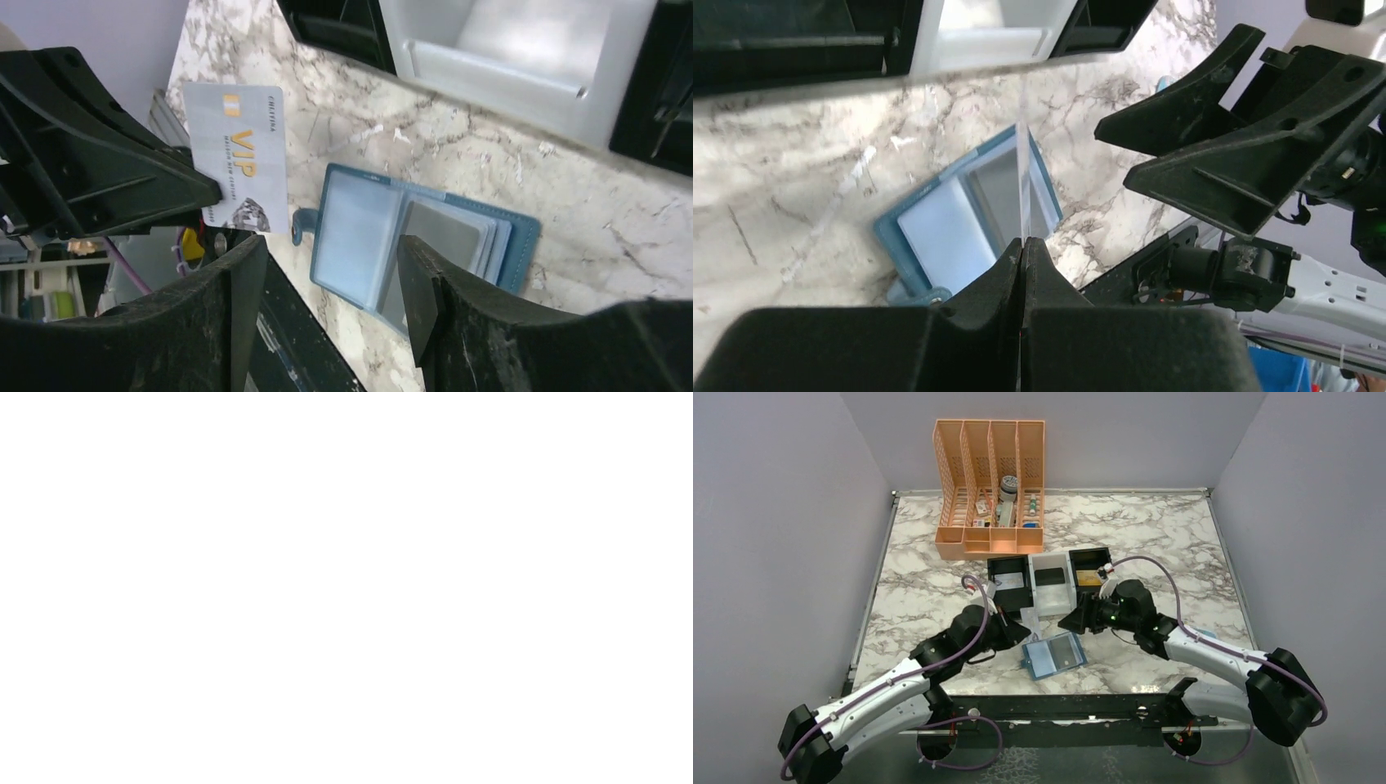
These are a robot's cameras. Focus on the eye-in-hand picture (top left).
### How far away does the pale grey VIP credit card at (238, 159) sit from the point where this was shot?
19.1 cm

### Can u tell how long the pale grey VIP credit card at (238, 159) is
8.2 cm

